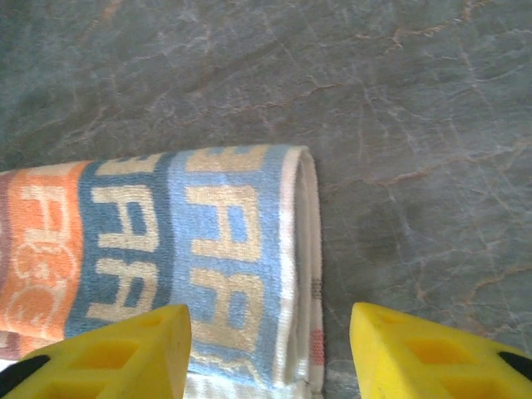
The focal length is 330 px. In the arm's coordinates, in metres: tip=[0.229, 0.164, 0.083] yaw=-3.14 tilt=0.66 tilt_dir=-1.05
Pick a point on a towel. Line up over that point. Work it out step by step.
Towel: pixel (211, 229)
Spot straight below the gripper: (321, 284)
Offset right in the image ≈ -0.048 m
Offset up in the image ≈ 0.027 m
Image right, in the arm's axes = (cos(yaw), sin(yaw)) = (cos(-3.14), sin(-3.14)) = (-1.000, -0.002)
Image up, in the arm's axes = (-sin(yaw), cos(yaw)) = (0.002, -1.000)
Move = offset right · image right + offset up · image up = -0.048 · (-1.000, -0.002) + 0.027 · (0.002, -1.000) = (0.048, -0.027) m
Goal = tip + move = (0.229, 0.164) + (0.048, -0.027) = (0.277, 0.137) m
Length of the move = √(0.048² + (-0.027)²) = 0.055 m
Lined up before moving (within 0.02 m)? 0.055 ≥ 0.02, so no
